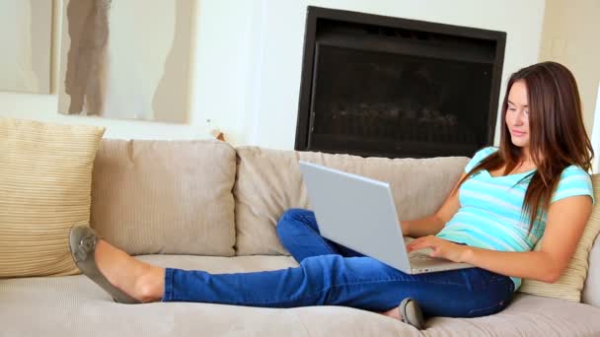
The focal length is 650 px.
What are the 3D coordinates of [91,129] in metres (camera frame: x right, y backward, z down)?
(-0.53, -1.66, -0.10)

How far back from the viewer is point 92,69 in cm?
339

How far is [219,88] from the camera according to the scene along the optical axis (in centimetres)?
363

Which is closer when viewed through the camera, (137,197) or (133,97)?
(137,197)

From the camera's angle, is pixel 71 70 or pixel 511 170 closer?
pixel 511 170

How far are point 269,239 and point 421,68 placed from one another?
7.01 ft

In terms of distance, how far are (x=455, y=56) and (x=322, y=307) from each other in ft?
8.73

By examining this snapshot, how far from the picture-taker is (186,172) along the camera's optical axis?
1844 millimetres

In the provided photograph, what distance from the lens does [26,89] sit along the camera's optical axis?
130 inches

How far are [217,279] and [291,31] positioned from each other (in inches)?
89.1

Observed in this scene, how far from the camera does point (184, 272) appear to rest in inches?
53.7

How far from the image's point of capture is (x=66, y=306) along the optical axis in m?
1.32

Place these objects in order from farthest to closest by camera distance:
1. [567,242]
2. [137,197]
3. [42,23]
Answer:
[42,23], [137,197], [567,242]

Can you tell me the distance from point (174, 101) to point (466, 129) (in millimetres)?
1685

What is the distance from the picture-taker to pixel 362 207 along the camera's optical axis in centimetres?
138

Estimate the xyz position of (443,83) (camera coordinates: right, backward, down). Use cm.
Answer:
(83, -378, -49)

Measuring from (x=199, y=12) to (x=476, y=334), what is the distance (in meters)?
2.64

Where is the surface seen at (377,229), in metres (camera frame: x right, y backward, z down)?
(0.16, -1.38, 0.13)

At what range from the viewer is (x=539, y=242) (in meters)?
1.66

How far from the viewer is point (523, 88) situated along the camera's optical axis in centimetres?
168

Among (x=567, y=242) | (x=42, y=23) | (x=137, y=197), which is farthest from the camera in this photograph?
(x=42, y=23)

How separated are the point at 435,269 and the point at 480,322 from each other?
0.16m
